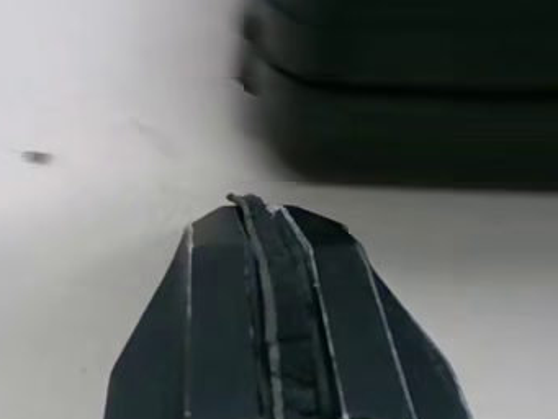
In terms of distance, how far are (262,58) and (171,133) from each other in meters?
0.03

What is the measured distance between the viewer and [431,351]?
0.210 ft

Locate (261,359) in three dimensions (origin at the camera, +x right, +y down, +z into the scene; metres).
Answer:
(-0.002, 0.014, 0.060)

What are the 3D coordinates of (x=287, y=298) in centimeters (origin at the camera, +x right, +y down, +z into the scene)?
(0.1, 0.9, 6.6)

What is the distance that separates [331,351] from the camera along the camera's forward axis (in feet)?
0.20

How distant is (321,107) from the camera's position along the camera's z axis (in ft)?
0.38

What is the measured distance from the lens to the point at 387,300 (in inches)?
2.69

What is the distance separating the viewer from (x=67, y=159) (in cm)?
12.5

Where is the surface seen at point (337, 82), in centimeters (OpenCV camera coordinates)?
(1.0, -2.2, 11.3)

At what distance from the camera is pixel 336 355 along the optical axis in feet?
0.20

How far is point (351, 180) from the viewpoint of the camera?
12.4 cm

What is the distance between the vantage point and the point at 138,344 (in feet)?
0.20

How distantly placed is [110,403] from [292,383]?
17 mm

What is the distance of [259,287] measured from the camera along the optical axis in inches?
2.65
